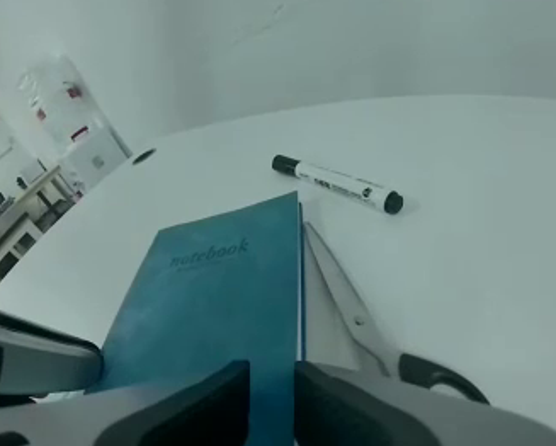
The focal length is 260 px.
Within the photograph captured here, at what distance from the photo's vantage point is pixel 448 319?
111 millimetres

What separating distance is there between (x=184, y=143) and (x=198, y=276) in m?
0.417

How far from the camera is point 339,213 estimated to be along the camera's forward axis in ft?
0.636

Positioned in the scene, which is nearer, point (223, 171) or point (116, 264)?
point (116, 264)

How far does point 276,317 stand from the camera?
5.32 inches

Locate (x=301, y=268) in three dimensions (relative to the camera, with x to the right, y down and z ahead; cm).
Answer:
(1.5, 2.8, 15.5)

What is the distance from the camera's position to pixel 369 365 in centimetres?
10.7

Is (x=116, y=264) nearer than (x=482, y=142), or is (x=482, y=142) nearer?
(x=482, y=142)

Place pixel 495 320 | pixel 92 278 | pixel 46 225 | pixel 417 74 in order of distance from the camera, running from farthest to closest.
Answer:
pixel 46 225 > pixel 417 74 > pixel 92 278 > pixel 495 320

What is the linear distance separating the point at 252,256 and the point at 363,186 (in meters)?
0.095

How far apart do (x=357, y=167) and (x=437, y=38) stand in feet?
1.290

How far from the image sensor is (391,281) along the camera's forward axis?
13.8 centimetres

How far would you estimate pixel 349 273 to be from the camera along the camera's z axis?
0.499ft

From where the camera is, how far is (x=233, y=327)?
138 millimetres

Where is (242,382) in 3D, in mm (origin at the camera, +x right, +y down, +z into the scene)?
(-15, 66, 95)

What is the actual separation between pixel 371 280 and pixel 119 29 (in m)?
1.136

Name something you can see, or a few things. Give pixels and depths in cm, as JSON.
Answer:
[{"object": "notebook", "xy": [206, 281], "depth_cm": 16.5}]

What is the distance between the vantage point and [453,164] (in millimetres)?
192
